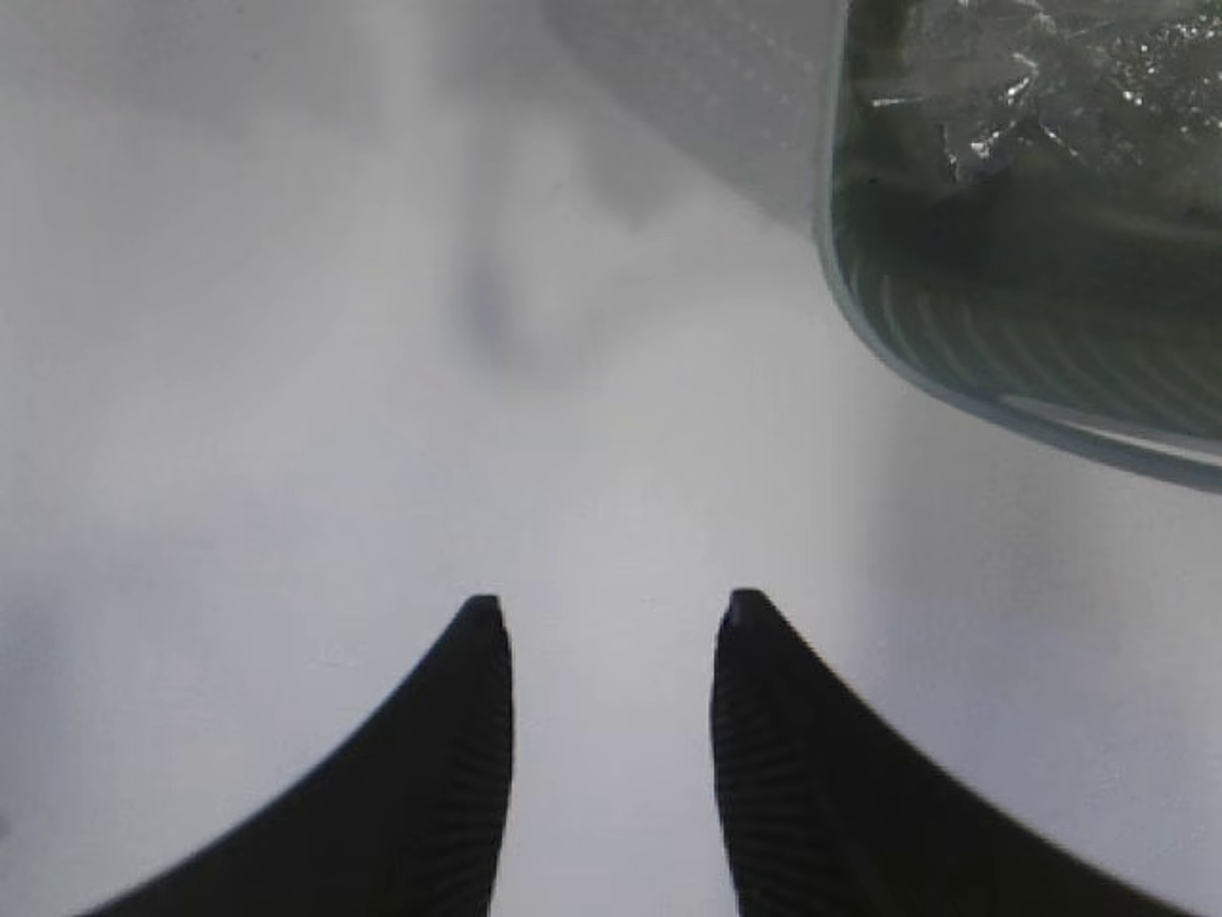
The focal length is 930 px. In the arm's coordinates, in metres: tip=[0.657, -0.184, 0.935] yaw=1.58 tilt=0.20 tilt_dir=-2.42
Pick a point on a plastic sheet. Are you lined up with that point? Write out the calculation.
Plastic sheet: at (993, 79)
Where the gripper would land: (665, 382)
Gap right in the picture: about 0.070 m
Gap up in the picture: about 0.073 m
Picture right, in the arm's axes = (cos(yaw), sin(yaw)) = (cos(1.58), sin(1.58)) = (-0.009, 1.000)
Picture up, in the arm's axes = (-sin(yaw), cos(yaw)) = (-1.000, -0.009)
Move = gap right * picture right + gap up * picture up = 0.070 * (-0.009, 1.000) + 0.073 * (-1.000, -0.009) = (-0.074, 0.069) m
Target = tip + move = (0.657, -0.184) + (-0.074, 0.069) = (0.583, -0.115) m
Length of the move = sqrt((-0.074)^2 + 0.069^2) = 0.101 m
Lined up (within 0.02 m)? 0.101 >= 0.02, so no
